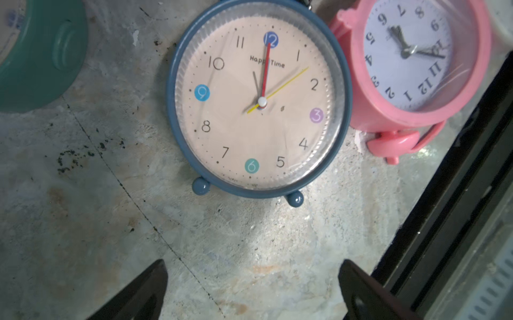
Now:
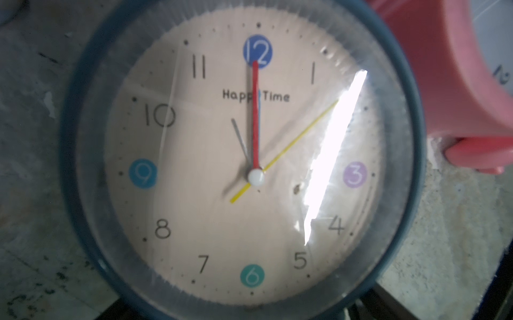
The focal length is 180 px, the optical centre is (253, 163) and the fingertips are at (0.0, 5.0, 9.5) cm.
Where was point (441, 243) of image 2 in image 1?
[357, 206]
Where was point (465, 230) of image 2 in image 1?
[374, 202]
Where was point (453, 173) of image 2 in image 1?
[370, 159]
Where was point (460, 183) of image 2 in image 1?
[375, 167]
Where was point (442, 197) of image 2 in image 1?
[362, 173]
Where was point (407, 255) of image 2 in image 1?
[333, 208]
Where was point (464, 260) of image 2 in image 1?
[371, 224]
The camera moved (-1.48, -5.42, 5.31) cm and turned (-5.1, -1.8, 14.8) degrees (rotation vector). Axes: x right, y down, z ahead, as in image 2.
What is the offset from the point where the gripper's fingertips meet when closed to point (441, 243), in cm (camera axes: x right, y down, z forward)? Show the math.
Same point in image 1: (357, 206)
Lens distortion: small
Without the rotation = (357, 206) rotated by (5.1, 1.8, -14.8) degrees = (369, 161)
Disparity in y = 161 - 243 = -82 px
Pixels from centre = 161 - 163 = -2 px
Depth = (focal length * move down - pixels from centre * move ahead) / disparity = (180 * (-5.42) - (-2) * 5.31) / (-82) = (-975.6 - (-10.62)) / (-82) = -964.98 / (-82) = 11.8 cm
Right of the camera: about 12.5 cm
Down from the camera: about 4.9 cm
Offset = (right, down, depth) - fingertips = (12.5, 4.9, 11.8) - (0.0, 5.0, 9.5) = (12.5, -0.1, 2.3) cm
Between the fingers? no
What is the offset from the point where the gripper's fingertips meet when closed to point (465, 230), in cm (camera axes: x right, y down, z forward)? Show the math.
Same point in image 1: (374, 202)
Lens distortion: small
Without the rotation = (374, 202) rotated by (5.1, 1.8, -14.8) degrees = (385, 153)
Disparity in x = 385 - 465 = -80 px
Pixels from centre = 385 - 253 = 132 px
Depth = (focal length * move right - pixels from centre * move ahead) / disparity = (180 * (-1.48) - 132 * 5.31) / (-80) = (-266.4 - 700.92) / (-80) = -967.32 / (-80) = 12.1 cm
Right of the camera: about 14.4 cm
Down from the camera: about 4.3 cm
Offset = (right, down, depth) - fingertips = (14.4, 4.3, 12.1) - (0.0, 5.0, 9.5) = (14.4, -0.7, 2.6) cm
Between the fingers? no
